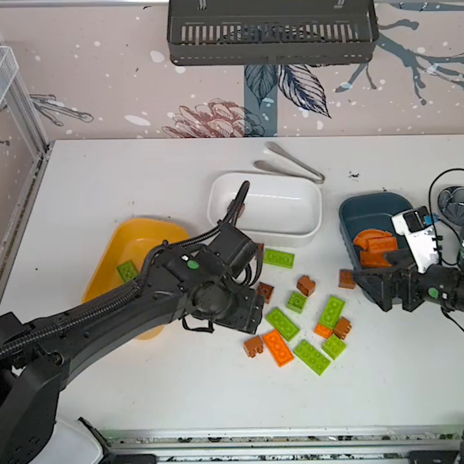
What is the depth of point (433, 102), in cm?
121.6
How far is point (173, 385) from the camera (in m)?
0.854
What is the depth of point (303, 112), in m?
1.245
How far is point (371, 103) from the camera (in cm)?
121.9
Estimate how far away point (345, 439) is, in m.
0.809
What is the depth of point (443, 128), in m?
1.270
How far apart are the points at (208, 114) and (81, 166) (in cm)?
35.6
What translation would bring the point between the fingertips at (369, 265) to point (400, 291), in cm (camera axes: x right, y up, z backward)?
2.1, -2.2, 9.3
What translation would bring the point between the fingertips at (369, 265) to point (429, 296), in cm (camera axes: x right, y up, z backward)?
6.0, -2.7, 10.3
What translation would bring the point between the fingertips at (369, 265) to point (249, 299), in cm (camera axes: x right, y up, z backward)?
-20.3, -4.7, 4.2
